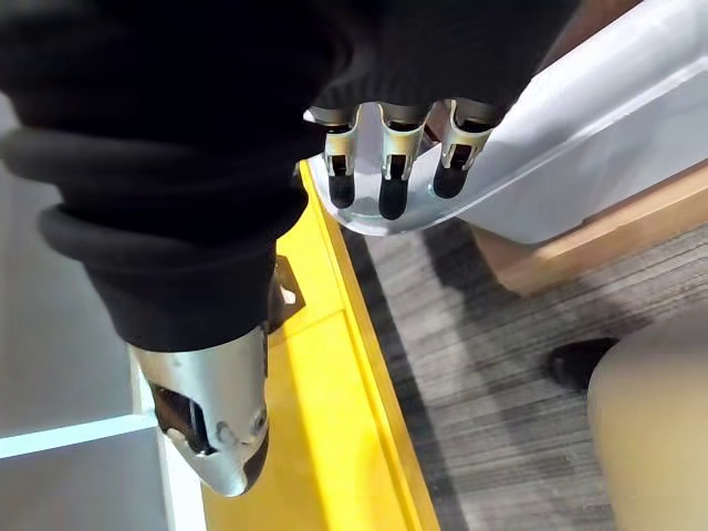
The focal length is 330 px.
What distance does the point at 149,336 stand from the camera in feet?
0.218

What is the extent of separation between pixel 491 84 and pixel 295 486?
0.548 metres

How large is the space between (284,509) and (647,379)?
0.493m

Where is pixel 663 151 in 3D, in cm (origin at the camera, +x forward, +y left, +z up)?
(24.6, -23.2, 9.4)

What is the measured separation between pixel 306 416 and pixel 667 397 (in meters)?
0.417

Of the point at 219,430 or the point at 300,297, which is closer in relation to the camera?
the point at 219,430

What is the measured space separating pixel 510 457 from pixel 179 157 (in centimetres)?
64.8

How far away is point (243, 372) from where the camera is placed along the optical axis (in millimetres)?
83

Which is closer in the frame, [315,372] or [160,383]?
[160,383]

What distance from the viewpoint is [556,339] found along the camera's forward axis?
52.6 cm

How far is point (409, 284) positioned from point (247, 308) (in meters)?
0.628

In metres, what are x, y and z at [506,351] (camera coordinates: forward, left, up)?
(0.564, -0.265, -0.118)

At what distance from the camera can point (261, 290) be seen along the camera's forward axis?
75 mm

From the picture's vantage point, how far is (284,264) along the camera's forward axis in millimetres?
558

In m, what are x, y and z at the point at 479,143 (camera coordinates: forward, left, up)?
(0.114, -0.045, 0.046)

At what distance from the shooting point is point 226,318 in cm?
7.0

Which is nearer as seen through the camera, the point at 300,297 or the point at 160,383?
the point at 160,383

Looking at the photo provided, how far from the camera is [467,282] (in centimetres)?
61.4

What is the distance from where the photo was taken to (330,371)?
1.566 ft

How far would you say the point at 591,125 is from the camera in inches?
6.16

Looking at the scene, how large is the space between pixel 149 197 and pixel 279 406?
20.79 inches

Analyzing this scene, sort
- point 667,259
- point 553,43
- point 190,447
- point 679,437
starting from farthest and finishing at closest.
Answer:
1. point 667,259
2. point 679,437
3. point 190,447
4. point 553,43

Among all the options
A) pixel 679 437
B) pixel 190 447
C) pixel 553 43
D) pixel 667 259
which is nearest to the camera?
pixel 553 43
